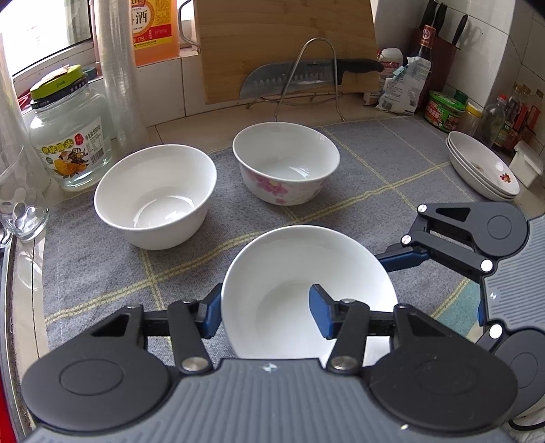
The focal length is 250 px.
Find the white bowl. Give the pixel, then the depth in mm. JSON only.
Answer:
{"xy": [292, 272], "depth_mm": 175}

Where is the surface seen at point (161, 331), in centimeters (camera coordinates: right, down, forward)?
(-4.4, 4.2, 9.1)

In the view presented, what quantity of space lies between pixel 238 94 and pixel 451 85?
2.085ft

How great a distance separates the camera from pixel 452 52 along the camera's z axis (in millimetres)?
409

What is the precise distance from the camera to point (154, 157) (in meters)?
0.228

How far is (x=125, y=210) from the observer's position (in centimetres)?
21.1

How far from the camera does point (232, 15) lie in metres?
0.250

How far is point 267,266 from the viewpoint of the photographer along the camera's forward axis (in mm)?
166

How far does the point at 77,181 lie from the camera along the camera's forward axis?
24.8 centimetres

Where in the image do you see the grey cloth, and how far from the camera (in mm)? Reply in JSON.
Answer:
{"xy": [102, 272], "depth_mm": 189}

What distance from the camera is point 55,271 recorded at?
0.182 meters

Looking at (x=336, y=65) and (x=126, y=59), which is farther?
(x=336, y=65)

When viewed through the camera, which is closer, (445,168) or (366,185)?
(366,185)

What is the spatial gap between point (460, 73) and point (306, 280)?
2.432 feet

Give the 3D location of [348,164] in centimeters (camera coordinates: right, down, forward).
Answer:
(10.7, -8.8, 32.5)

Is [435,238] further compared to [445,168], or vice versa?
[445,168]

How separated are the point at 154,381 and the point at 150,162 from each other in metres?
0.226

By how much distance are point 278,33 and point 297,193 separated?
0.260 metres

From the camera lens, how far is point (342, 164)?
0.321 metres
